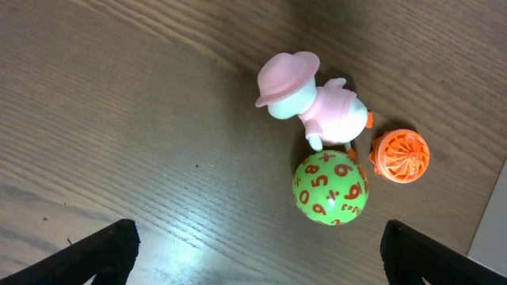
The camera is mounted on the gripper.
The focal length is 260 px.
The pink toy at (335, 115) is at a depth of 0.222 m.
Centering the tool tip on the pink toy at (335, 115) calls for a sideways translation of 0.070 m to the right.
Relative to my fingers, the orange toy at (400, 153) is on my right.
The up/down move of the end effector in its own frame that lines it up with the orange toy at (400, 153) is 0.044 m down.
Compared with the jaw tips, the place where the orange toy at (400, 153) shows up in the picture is higher.
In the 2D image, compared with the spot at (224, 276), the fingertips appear higher.
